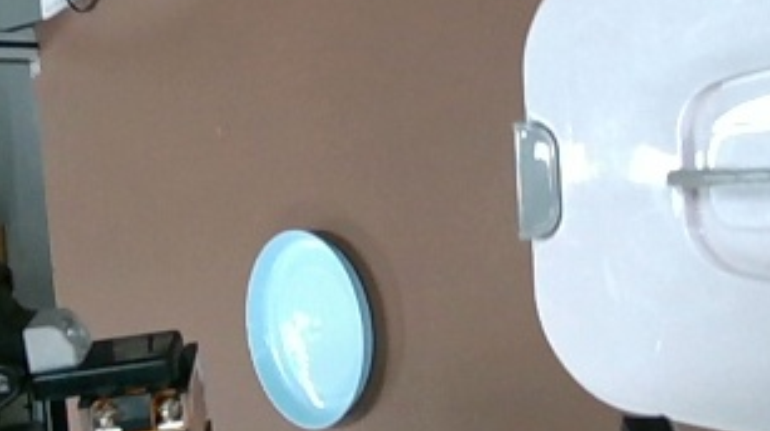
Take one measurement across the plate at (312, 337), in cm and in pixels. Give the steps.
Physical size ~ 18.5 cm
Edge pixels: (309, 234), (309, 429)
Size in pixels = 429 - 234 = 195 px
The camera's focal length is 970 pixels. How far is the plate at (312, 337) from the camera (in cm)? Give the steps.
Depth = focal length * physical size / size in pixels = 970 * 18.5 / 195 = 92.0 cm
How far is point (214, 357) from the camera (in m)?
1.065
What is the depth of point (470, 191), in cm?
78.5
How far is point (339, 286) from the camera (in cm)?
88.6
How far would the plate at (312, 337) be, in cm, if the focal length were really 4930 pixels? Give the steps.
Depth = focal length * physical size / size in pixels = 4930 * 18.5 / 195 = 467.7 cm
